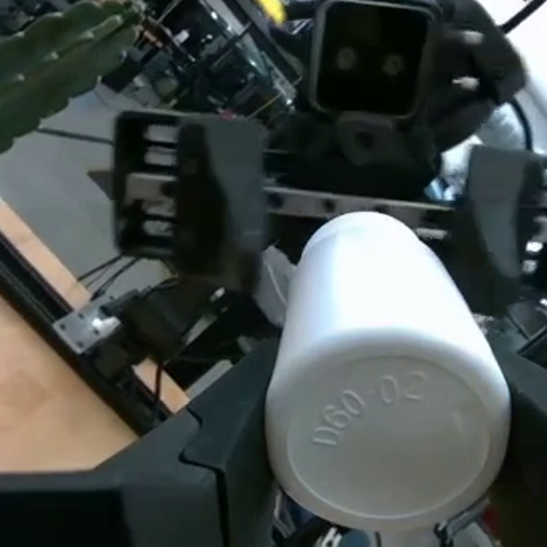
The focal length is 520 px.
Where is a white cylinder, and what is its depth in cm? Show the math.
Location: (387, 377)
Endpoints: (279, 354), (509, 406)
Span in pixels = sqrt((509 - 279)^2 + (406 - 354)^2) = 236 px
True span ≈ 3.6 cm
Depth = focal length * true span / span in pixels = 520 * 3.6 / 236 = 7.9 cm
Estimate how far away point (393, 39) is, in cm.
20.0
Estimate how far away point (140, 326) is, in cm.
67.2
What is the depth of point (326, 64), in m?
0.205
